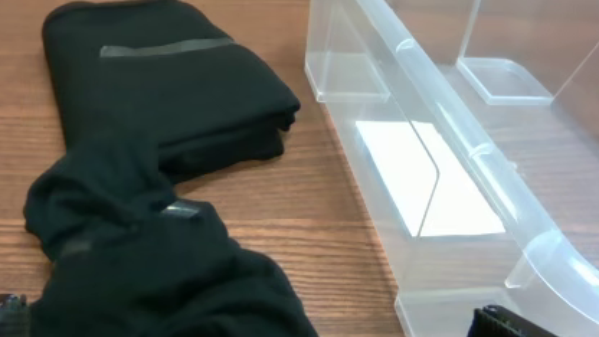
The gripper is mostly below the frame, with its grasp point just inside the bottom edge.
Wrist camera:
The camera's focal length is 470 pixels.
Is the black garment located at <166, 82> within a radius of 46cm around the gripper fingertips?
Yes
